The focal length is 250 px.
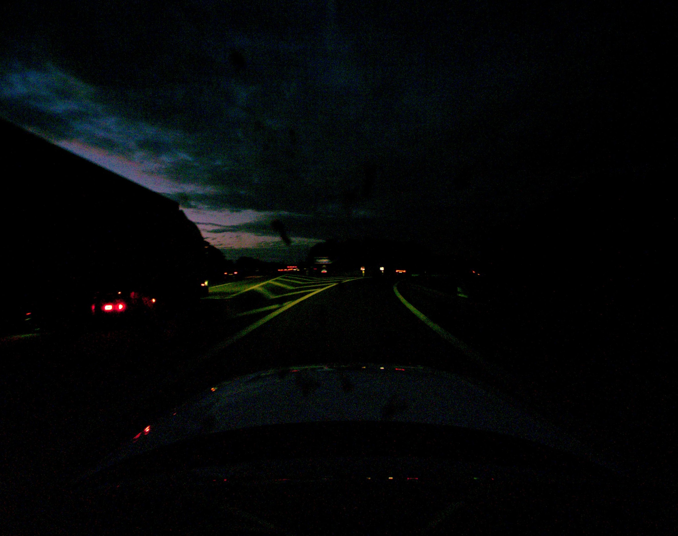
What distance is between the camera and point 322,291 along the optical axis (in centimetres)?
1465

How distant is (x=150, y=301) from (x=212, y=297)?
516 centimetres

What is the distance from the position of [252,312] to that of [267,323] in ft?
6.27

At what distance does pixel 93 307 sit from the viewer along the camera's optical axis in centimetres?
580

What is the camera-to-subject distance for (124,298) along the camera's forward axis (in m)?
7.04

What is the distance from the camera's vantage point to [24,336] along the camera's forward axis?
5.11m

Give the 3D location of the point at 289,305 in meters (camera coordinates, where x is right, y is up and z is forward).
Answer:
(-2.06, -1.47, 9.69)

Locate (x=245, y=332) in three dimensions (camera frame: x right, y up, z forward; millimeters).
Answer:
(-2244, -1482, 5806)

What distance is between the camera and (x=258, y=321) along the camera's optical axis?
700 centimetres

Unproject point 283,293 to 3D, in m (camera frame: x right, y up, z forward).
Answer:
(-3.26, -1.44, 13.82)

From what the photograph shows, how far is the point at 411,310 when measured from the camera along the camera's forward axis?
9058 mm

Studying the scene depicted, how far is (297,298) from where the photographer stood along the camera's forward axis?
11732 mm

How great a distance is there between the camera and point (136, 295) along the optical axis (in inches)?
296

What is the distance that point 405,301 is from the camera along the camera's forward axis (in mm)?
11428
